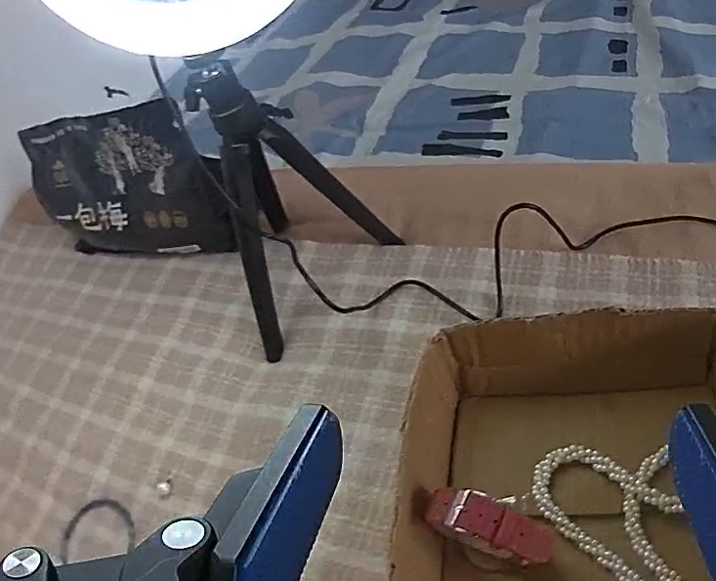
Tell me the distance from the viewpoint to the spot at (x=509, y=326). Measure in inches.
Estimated at 12.2 in.
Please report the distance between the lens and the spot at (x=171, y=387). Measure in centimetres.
I'd say 43.5 cm.
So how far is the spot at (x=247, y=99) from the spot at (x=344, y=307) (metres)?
About 0.161 m.
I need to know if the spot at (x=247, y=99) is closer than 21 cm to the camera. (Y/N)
N
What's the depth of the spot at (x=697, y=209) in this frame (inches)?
About 15.2 in from the camera.
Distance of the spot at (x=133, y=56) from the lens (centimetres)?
I'd say 84.9 cm.
